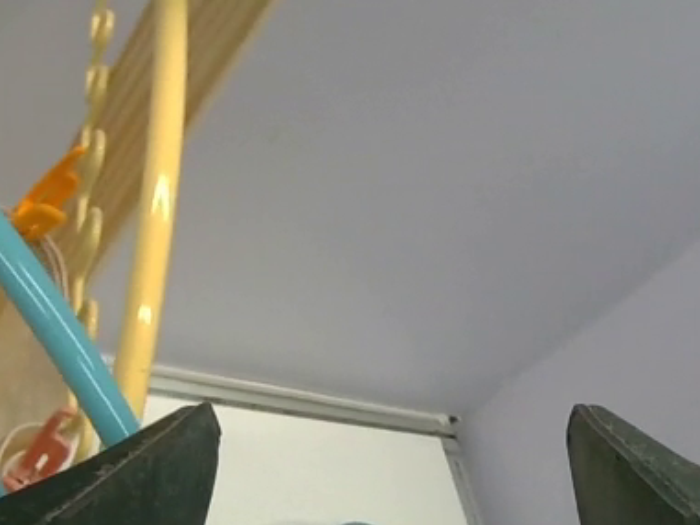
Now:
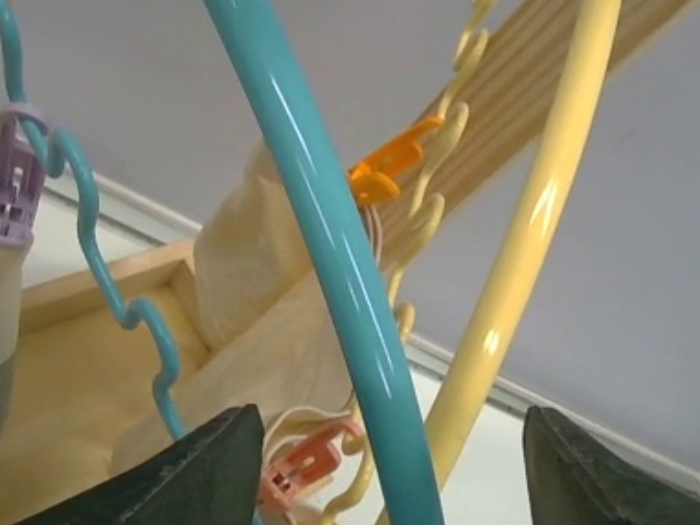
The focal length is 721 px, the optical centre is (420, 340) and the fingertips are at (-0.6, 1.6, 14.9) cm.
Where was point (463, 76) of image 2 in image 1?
[97, 107]
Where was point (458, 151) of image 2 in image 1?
[109, 173]
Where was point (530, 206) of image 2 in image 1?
[149, 199]
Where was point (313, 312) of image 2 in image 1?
[19, 347]
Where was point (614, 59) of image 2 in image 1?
[209, 77]
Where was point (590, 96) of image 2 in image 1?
[180, 109]
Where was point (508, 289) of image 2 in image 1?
[147, 267]
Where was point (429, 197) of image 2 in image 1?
[89, 212]
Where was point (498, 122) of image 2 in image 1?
[137, 143]
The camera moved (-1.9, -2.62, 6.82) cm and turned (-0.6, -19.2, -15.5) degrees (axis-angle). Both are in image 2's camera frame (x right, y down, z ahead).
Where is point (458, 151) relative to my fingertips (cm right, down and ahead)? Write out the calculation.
In image 1: (109, 173)
Lens distortion: small
With the camera's turn undone = (109, 173) rotated by (0.6, 19.2, 15.5) degrees = (416, 136)
Disparity in x = 416 - 458 = -42 px
Pixels from centre = 416 - 420 = -4 px
Depth = (focal length · move right - pixels from centre · move ahead) / disparity = (721 · (-1.9) - (-4) · 6.82) / (-42) = (-1369.9 - (-27.28)) / (-42) = -1342.62 / (-42) = 32.0 cm
Right of the camera = (x - centre x) · depth / focal length = (458 - 420) · 32.0 / 721 = 1.7 cm
Down from the camera = (y - centre y) · depth / focal length = (151 - 340) · 32.0 / 721 = -8.4 cm
Offset = (right, down, depth) - fingertips = (1.7, -8.4, 32.0) - (-0.6, 1.6, 14.9) = (2.3, -10.0, 17.1) cm
Between the fingers? no
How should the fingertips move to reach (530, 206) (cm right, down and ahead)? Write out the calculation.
In image 1: (149, 199)
Lens distortion: small
With the camera's turn undone = (149, 199) rotated by (0.6, 19.2, 15.5) degrees = (444, 167)
Disparity in x = 444 - 530 = -86 px
Pixels from centre = 444 - 420 = 24 px
Depth = (focal length · move right - pixels from centre · move ahead) / disparity = (721 · (-1.9) - 24 · 6.82) / (-86) = (-1369.9 - 163.68) / (-86) = -1533.58 / (-86) = 17.8 cm
Right of the camera = (x - centre x) · depth / focal length = (530 - 420) · 17.8 / 721 = 2.7 cm
Down from the camera = (y - centre y) · depth / focal length = (206 - 340) · 17.8 / 721 = -3.3 cm
Offset = (right, down, depth) - fingertips = (2.7, -3.3, 17.8) - (-0.6, 1.6, 14.9) = (3.3, -4.9, 2.9) cm
Between the fingers? no
